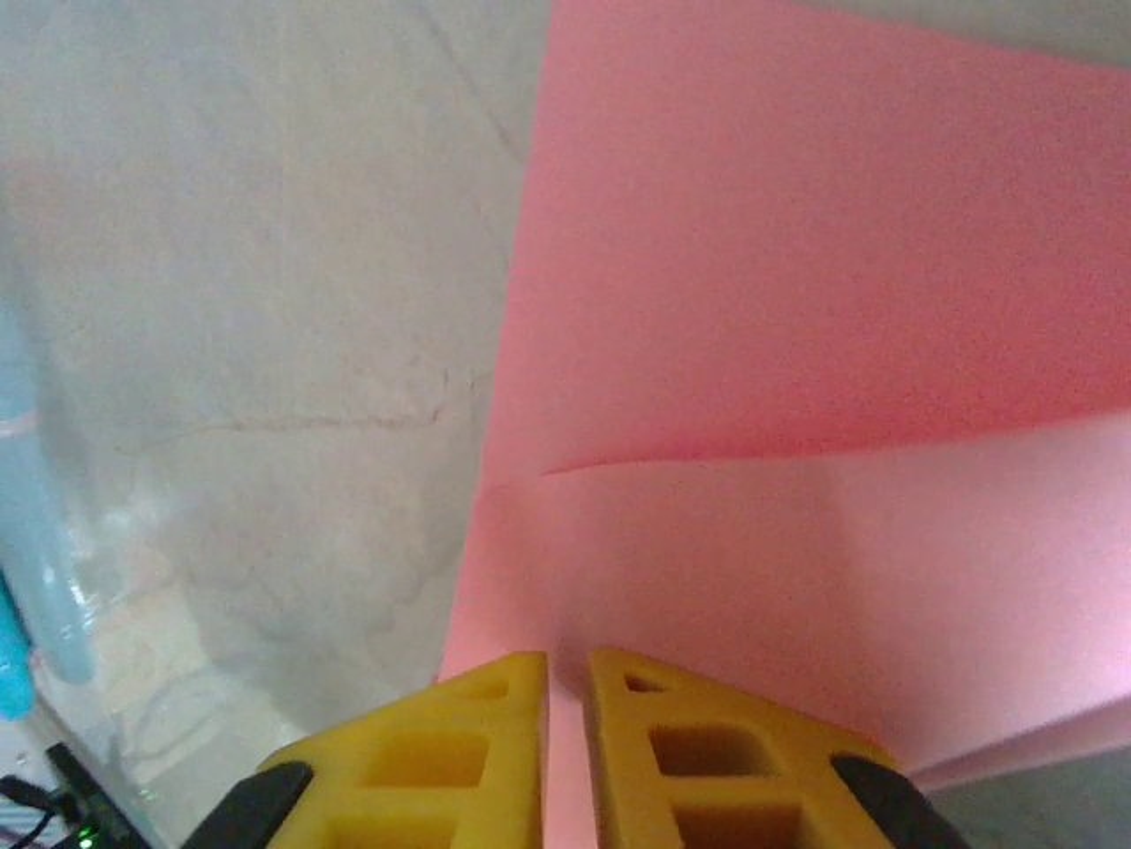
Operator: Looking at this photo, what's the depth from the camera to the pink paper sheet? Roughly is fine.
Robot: Its depth is about 60 millimeters.
